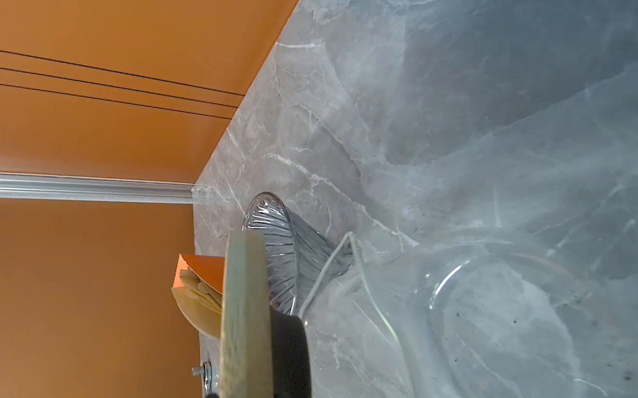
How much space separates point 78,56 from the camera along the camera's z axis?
424 millimetres

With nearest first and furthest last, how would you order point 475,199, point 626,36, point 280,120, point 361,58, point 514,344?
point 626,36
point 514,344
point 475,199
point 361,58
point 280,120

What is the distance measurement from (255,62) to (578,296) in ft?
1.552

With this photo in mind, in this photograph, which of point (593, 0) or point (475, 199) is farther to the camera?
point (475, 199)

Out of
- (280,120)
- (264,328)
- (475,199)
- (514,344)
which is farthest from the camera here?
(280,120)

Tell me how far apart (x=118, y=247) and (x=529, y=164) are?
2.723 feet

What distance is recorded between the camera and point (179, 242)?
83.0 centimetres

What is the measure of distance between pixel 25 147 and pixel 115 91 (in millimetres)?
276

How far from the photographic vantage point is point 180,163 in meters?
0.759

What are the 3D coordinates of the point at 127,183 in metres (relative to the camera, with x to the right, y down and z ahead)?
(-0.499, -0.040, 0.785)

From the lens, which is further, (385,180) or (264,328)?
(385,180)

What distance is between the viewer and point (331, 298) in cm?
32.1

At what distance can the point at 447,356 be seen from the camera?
221mm

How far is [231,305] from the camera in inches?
3.26

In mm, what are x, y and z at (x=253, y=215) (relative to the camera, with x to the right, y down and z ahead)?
(-59, 14, 287)

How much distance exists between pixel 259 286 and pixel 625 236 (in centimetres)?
15.9

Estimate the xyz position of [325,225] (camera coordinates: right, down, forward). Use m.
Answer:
(0.003, 0.025, 0.337)

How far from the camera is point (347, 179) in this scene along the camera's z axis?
312 millimetres

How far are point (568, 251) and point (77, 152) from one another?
788 millimetres

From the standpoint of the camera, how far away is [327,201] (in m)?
0.335

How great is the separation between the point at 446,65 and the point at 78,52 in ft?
1.530

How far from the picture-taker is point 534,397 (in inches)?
7.22

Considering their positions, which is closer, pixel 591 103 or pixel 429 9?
pixel 591 103
